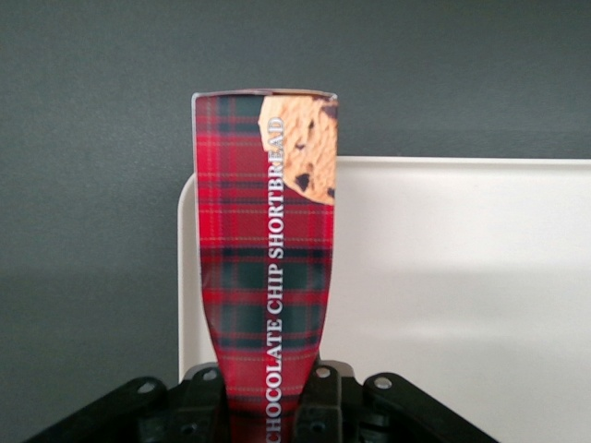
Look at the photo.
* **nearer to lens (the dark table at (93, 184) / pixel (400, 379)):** pixel (400, 379)
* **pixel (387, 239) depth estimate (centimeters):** 23.2
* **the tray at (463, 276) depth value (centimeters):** 23.4
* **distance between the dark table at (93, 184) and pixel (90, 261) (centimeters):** 5.1
